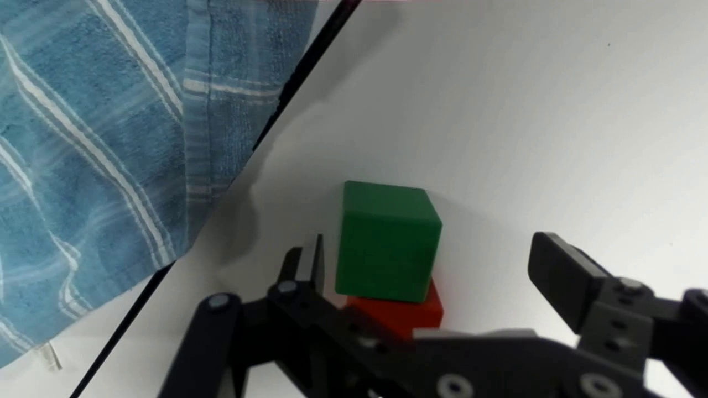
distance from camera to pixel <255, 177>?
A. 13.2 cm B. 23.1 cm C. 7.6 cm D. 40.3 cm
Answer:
B.
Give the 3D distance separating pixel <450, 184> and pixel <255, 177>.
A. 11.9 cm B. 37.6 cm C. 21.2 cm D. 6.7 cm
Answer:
A.
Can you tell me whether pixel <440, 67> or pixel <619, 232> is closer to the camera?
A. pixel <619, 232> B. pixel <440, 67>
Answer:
B.
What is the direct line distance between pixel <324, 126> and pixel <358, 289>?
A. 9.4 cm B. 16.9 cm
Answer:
A.
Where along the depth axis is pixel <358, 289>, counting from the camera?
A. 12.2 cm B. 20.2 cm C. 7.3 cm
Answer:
B.
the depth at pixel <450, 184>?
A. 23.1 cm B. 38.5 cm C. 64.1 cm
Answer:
A.
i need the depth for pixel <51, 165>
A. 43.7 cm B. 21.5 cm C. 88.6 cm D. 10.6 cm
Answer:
B.
